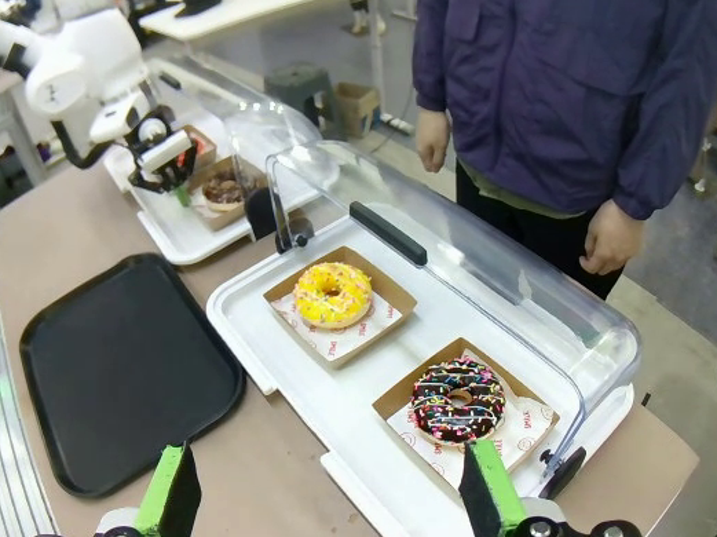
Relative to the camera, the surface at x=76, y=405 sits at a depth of 54.4 centimetres.
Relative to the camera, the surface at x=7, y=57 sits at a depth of 50.7 centimetres.
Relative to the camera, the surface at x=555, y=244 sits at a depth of 70.0 centimetres.
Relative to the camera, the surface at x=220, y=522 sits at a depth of 45.1 centimetres.
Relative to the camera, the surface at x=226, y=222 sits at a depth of 73.4 centimetres.
